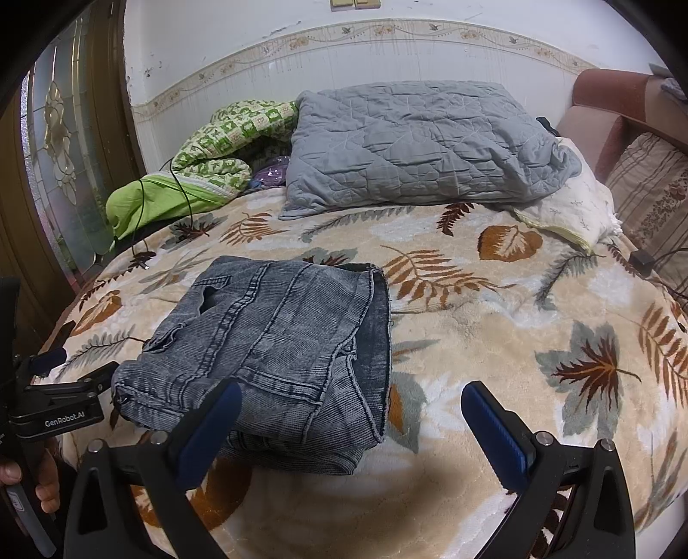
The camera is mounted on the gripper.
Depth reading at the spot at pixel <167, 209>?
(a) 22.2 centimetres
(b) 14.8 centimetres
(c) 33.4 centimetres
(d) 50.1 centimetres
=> d
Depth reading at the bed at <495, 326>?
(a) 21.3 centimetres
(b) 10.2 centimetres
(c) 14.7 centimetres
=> a
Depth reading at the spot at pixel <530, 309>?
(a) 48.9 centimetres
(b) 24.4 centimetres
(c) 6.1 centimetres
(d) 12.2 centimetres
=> b
